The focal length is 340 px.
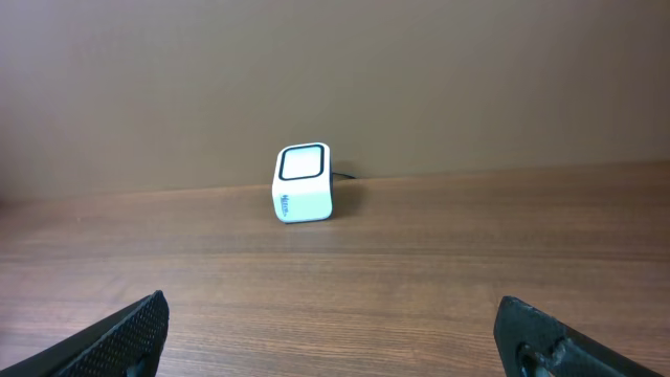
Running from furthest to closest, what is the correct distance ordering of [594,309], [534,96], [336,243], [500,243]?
[534,96] → [336,243] → [500,243] → [594,309]

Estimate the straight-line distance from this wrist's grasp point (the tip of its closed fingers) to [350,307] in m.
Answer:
0.271

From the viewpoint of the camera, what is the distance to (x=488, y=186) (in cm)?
53.6

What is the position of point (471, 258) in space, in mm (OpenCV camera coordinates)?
(160, 81, 389)

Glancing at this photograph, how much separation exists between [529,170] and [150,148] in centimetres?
72.6

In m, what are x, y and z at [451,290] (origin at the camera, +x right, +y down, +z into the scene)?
(0.123, 0.106, 0.348)

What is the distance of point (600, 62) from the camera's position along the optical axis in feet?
1.589

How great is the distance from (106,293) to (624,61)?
777mm

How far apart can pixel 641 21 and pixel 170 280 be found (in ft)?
2.350

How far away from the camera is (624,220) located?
408 millimetres

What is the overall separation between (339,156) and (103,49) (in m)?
0.482

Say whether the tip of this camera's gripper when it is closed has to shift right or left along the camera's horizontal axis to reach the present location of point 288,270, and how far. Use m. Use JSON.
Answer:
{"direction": "left", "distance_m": 0.054}

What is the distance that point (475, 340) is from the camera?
11.43 inches

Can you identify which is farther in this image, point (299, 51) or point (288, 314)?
point (299, 51)

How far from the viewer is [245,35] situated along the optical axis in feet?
1.849

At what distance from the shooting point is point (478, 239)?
1.377ft

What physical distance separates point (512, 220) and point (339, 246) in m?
0.229

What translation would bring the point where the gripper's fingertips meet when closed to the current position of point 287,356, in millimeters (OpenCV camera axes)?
(-40, 119, 212)

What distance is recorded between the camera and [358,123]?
1.954 ft

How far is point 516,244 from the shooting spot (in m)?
0.398

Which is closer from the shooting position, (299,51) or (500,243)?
(500,243)

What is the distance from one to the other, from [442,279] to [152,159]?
2.075 feet

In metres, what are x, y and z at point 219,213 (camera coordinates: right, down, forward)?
(-0.200, 0.046, 0.602)

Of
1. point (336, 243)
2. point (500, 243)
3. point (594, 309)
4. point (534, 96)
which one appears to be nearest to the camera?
point (594, 309)

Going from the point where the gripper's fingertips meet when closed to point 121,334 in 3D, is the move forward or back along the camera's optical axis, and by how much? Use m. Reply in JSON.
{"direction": "back", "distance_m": 0.020}

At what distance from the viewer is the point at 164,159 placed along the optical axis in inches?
28.05
